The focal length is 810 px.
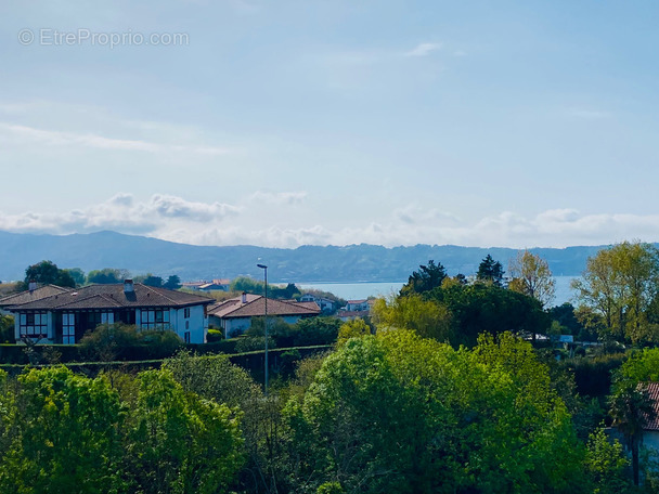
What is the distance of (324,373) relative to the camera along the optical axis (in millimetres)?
32062

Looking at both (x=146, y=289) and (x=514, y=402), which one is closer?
(x=514, y=402)

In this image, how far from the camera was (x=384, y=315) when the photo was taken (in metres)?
59.2

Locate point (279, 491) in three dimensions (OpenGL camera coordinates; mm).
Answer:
(-1843, -8936, -29562)

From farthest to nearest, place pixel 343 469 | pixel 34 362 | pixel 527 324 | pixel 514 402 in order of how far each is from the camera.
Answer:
1. pixel 527 324
2. pixel 34 362
3. pixel 514 402
4. pixel 343 469

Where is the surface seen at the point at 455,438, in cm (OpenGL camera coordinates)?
(550, -834, -3525)

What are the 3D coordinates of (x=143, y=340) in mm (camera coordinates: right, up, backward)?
(-12256, -6182, -53312)

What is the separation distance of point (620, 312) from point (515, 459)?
3777cm

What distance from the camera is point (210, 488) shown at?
982 inches

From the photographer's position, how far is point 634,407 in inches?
1588

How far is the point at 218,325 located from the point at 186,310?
9.76 metres

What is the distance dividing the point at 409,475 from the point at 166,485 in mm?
10532

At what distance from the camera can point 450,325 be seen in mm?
56469

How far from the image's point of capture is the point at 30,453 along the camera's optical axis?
2339cm

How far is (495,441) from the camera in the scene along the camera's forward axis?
33.8 meters

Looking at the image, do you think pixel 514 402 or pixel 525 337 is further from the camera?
pixel 525 337

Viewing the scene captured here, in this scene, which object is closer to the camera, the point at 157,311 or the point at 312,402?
the point at 312,402

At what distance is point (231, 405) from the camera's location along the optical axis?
1249 inches

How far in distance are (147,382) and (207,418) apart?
7.80 ft

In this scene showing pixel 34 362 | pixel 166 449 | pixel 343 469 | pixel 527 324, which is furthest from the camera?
pixel 527 324

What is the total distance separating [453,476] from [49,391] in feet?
54.7

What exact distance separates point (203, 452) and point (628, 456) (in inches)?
1029

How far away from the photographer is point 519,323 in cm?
5859
